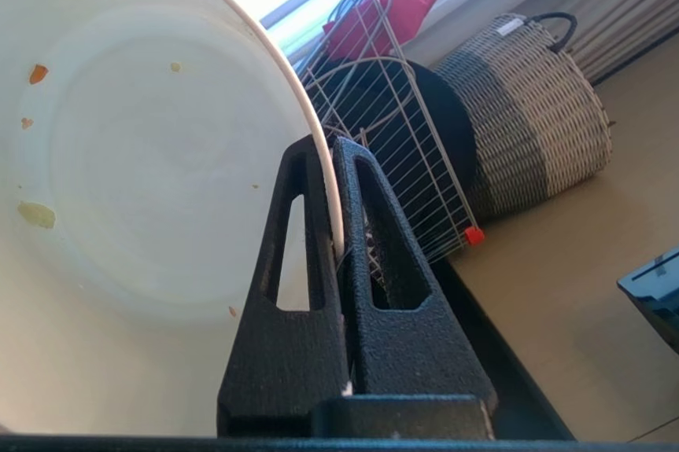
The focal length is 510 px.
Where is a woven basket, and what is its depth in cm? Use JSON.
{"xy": [514, 77], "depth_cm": 103.9}
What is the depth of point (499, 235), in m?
1.157
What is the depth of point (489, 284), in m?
1.064
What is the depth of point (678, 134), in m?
1.036
